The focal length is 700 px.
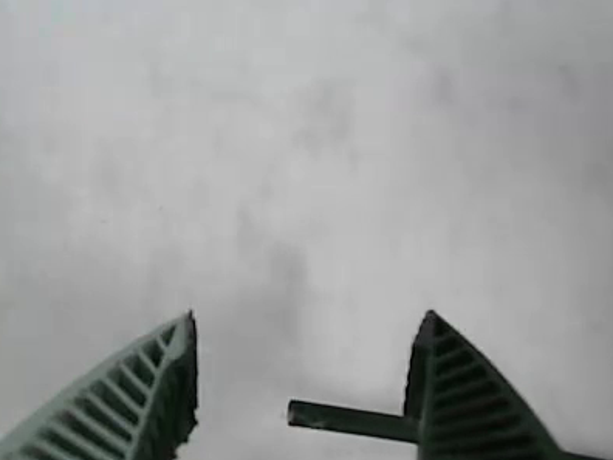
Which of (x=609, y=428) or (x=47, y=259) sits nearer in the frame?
(x=609, y=428)

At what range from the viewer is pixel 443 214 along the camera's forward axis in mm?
166

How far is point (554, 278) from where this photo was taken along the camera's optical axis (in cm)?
16.0

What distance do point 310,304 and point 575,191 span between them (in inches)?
2.54

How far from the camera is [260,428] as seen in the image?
16.1 centimetres

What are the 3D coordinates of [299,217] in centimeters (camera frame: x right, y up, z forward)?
(-0.2, 0.3, 17.0)

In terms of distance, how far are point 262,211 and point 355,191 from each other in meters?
0.02

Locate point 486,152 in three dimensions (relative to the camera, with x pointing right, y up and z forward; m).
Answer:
(0.042, 0.018, 0.168)

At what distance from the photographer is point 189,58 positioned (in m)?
0.18

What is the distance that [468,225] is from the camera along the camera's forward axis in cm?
16.5

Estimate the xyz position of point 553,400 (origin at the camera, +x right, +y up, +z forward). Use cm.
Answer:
(5.2, -3.6, 15.6)

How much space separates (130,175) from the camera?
17.8cm

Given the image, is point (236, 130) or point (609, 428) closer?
point (609, 428)

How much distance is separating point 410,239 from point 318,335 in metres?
0.03

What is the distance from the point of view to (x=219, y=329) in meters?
0.17

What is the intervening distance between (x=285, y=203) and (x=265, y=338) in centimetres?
3.3

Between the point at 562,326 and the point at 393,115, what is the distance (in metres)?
0.06

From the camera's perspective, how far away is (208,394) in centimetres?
16.4

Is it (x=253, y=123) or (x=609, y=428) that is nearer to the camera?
(x=609, y=428)

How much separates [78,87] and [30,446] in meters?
0.12

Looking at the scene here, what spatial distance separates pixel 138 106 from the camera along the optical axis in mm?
182
